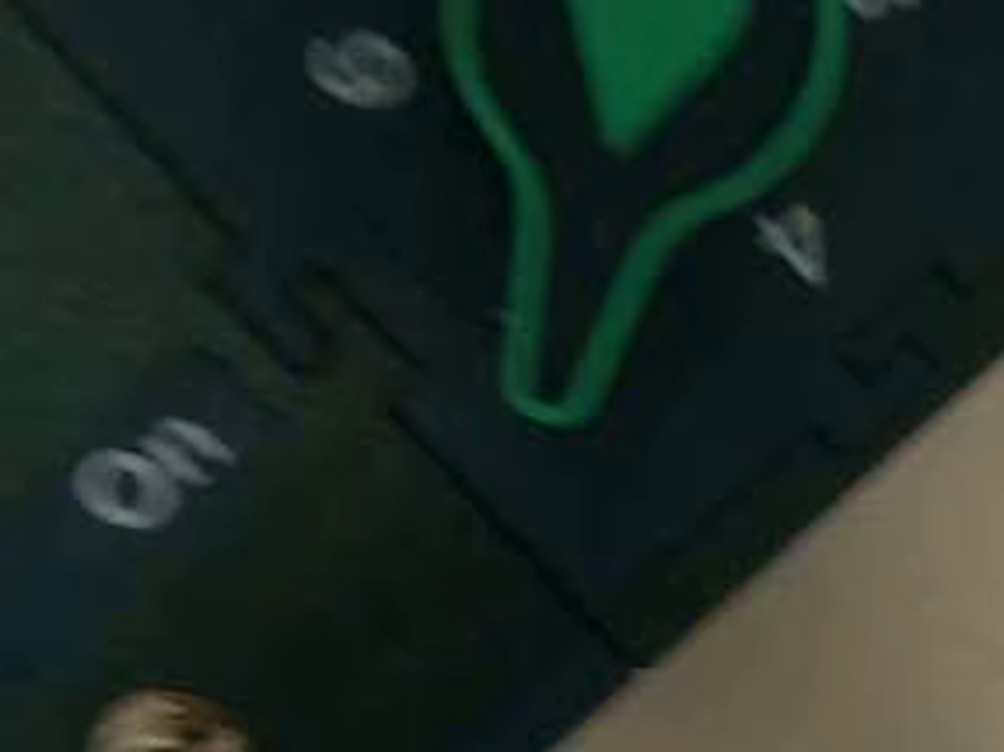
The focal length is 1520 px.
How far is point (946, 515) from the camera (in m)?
0.290
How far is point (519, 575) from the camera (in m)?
0.190
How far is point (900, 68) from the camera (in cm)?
18.4
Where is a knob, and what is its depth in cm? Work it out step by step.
Position in the image: (641, 12)
Edges: (477, 133), (846, 70)
Size in pixels = sqrt((846 - 477)^2 + (133 - 70)^2) = 374 px
Actual size ≈ 4.0 cm
Depth = focal length * actual size / size in pixels = 1520 * 4.0 / 374 = 16.3 cm
